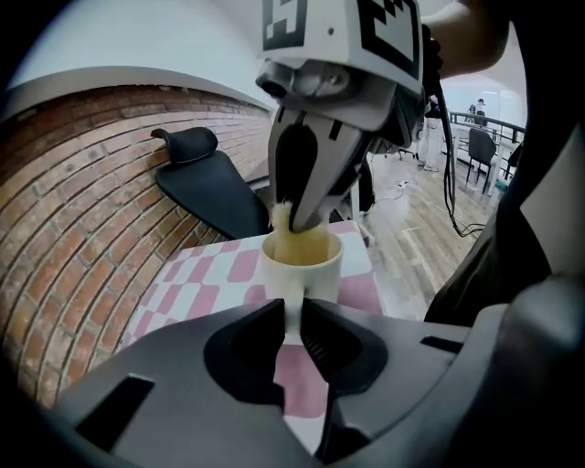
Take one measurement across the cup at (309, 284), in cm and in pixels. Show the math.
Actual span ≈ 6.9 cm
Edge pixels: (266, 284), (338, 284)
Span in pixels = 338 - 266 = 72 px
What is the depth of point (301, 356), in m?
0.135
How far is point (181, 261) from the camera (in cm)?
37.4
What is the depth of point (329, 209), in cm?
11.5
